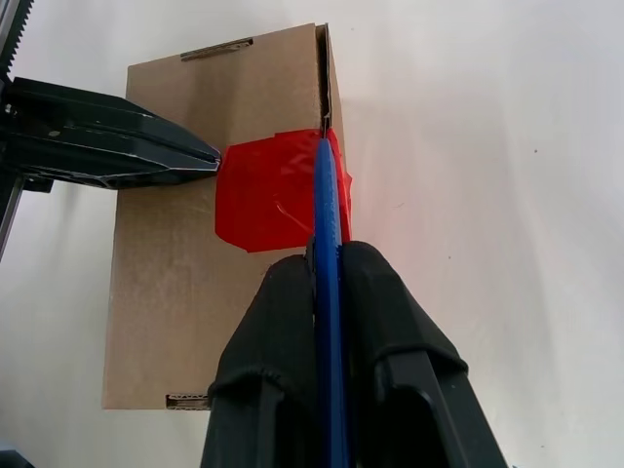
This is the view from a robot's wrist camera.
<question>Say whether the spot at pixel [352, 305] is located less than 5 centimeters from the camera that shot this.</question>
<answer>no</answer>
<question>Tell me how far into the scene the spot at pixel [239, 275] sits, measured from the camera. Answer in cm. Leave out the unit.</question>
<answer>12.2</answer>
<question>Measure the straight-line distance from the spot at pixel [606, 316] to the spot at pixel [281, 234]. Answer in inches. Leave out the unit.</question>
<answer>5.5</answer>
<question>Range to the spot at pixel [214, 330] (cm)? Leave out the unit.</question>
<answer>12.0</answer>
